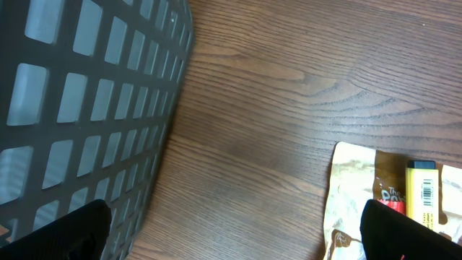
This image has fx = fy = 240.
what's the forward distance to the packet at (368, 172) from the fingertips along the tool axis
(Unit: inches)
5.5 in

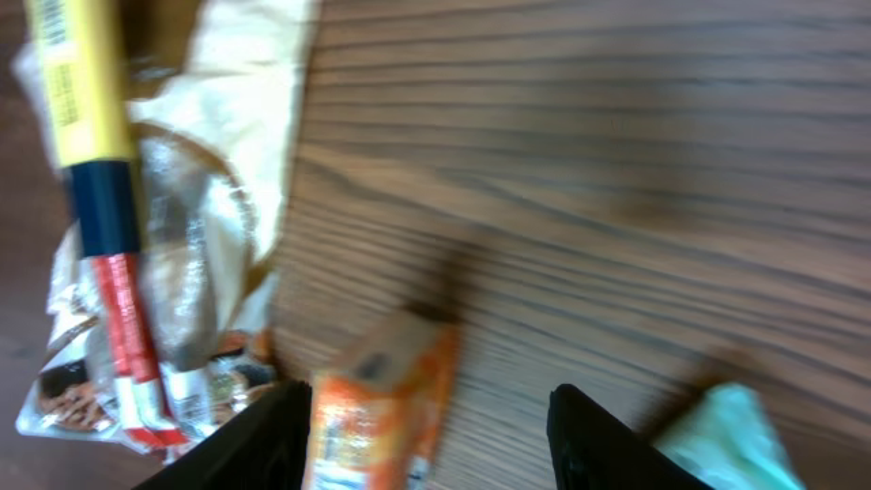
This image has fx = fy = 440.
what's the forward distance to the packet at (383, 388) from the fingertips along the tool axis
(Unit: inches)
0.9 in

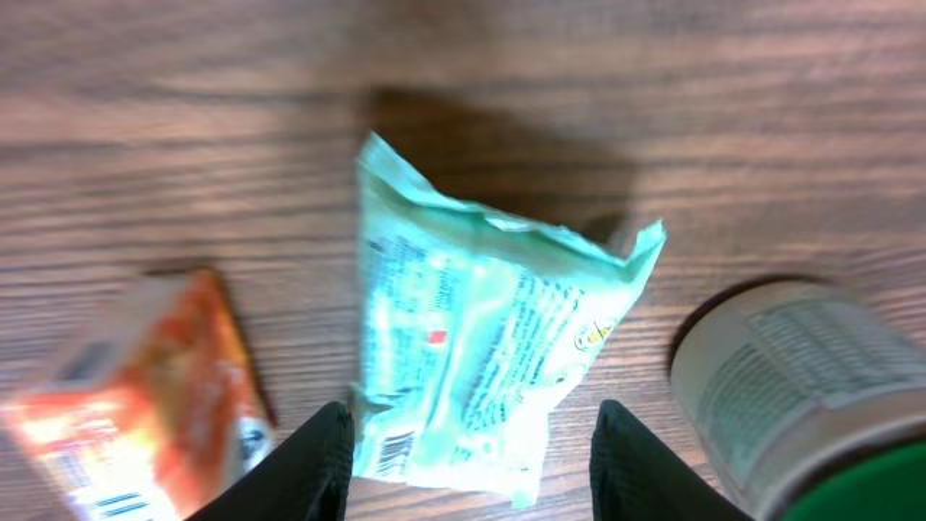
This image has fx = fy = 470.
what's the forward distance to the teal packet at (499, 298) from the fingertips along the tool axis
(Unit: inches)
1.1 in

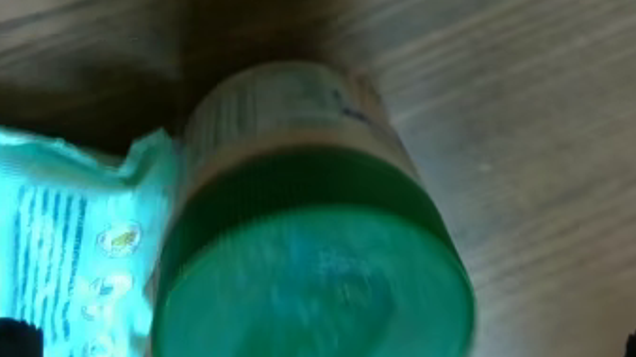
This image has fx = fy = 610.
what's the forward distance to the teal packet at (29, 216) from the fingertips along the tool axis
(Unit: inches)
2.5 in

